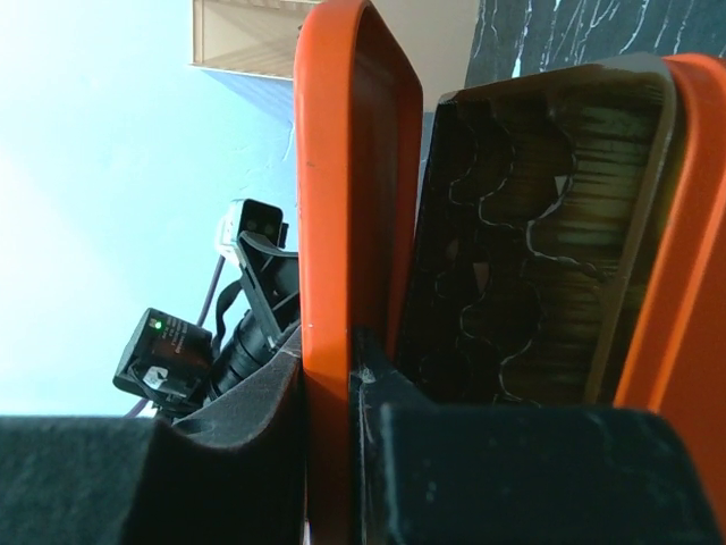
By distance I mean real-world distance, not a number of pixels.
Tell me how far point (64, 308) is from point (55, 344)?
0.068 metres

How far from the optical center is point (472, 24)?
1.238 feet

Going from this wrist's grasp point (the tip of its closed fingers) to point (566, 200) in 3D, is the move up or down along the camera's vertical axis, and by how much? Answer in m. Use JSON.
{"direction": "up", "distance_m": 0.038}

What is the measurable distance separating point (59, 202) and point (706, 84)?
2.587ft

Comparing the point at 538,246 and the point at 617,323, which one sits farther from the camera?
the point at 538,246

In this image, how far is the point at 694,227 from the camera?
8.6 cm

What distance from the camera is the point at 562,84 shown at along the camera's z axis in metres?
0.118

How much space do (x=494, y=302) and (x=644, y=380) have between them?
3.27 inches

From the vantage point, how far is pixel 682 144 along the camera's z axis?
84 millimetres

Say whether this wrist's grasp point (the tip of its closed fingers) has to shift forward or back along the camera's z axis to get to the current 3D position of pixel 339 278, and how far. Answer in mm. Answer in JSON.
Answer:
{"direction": "back", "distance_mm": 47}

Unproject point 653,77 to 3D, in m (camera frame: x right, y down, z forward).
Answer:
(0.053, -0.035, 0.089)

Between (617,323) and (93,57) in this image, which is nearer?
(617,323)

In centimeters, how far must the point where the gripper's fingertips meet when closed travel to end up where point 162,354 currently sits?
25.4

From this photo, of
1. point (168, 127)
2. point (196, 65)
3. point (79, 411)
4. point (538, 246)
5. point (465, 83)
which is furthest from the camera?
point (79, 411)

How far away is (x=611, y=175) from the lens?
0.405 ft

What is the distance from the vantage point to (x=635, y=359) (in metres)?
0.092

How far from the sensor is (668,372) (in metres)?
0.092

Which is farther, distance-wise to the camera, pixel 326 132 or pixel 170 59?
pixel 170 59

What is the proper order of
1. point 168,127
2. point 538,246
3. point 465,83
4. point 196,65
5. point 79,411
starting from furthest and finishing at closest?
point 79,411 > point 168,127 > point 196,65 > point 465,83 > point 538,246

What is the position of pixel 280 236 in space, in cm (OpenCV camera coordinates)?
(-7.3, -3.2, 43.7)

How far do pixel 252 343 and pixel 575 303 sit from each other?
0.267 metres

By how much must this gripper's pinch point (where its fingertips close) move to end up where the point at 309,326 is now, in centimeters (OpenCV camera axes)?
(-0.2, -0.8, -4.5)

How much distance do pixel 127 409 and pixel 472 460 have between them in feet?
3.007

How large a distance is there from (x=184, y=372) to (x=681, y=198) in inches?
13.73

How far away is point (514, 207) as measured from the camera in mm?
170

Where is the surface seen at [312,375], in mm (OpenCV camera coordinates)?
(-11, 21, 102)

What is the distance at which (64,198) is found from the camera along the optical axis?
0.694 m
